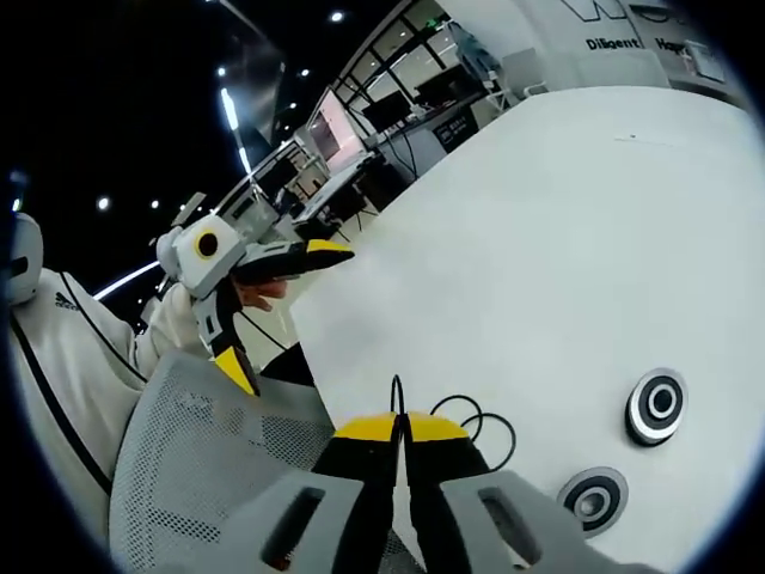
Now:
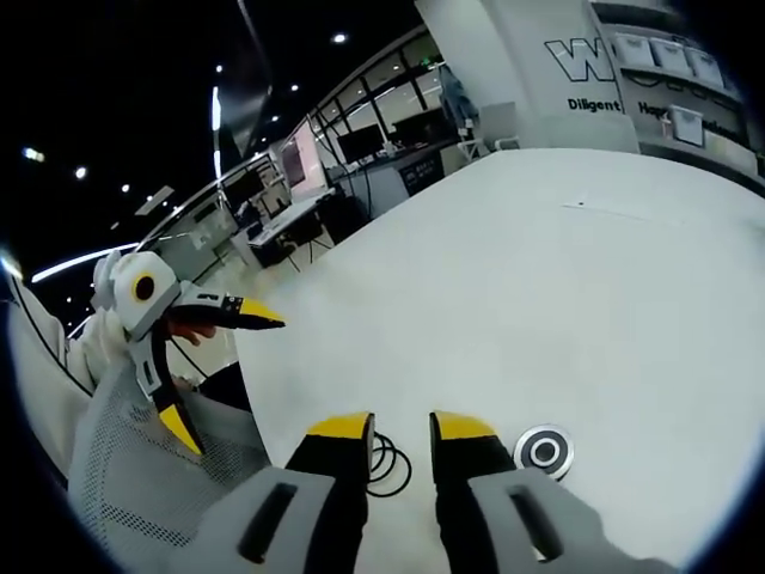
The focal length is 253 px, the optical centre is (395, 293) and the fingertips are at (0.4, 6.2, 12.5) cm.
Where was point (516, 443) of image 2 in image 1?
[634, 392]
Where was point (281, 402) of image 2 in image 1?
[348, 371]
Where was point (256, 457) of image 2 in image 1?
[323, 436]
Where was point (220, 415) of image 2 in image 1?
[280, 396]
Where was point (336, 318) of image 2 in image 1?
[399, 275]
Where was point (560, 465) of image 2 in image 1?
[677, 415]
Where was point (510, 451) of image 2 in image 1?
[624, 404]
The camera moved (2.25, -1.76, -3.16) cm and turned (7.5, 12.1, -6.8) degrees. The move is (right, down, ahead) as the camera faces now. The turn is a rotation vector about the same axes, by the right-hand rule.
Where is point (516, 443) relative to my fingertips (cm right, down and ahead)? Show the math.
Same point in image 1: (634, 392)
Lens distortion: too large to triangulate
Depth by eye ≈ 13.1 cm
Right of the camera ≈ 7.9 cm
Down from the camera ≈ 9.8 cm
Offset = (right, down, depth) − fingertips = (7.9, 9.8, 13.1) − (0.4, 6.2, 12.5) = (7.5, 3.6, 0.6) cm
Is that point where the fingertips would close? no
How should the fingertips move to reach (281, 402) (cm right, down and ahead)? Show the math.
Same point in image 1: (348, 371)
Lens distortion: too large to triangulate
Depth by eye ≈ 25.9 cm
Right of the camera ≈ -13.5 cm
Down from the camera ≈ 12.9 cm
Offset = (right, down, depth) − fingertips = (-13.5, 12.9, 25.9) − (0.4, 6.2, 12.5) = (-13.9, 6.7, 13.4) cm
Is that point where the fingertips would close? no
